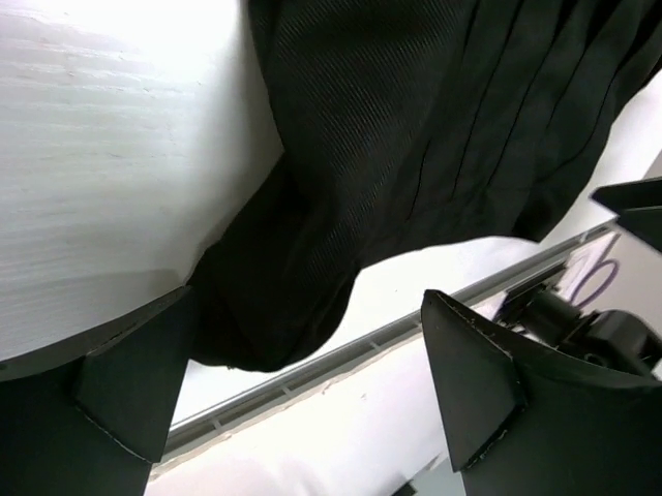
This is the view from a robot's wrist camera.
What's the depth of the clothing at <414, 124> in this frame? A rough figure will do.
14 centimeters
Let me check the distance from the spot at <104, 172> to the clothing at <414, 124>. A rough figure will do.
10 centimeters
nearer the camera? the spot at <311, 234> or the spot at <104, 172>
the spot at <104, 172>
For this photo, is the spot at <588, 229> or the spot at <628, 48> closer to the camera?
the spot at <628, 48>
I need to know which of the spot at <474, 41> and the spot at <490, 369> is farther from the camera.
the spot at <474, 41>
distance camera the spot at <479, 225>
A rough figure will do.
30 centimeters
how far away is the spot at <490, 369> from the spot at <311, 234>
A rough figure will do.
8 centimeters
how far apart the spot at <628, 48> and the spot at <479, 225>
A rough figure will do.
15 centimeters
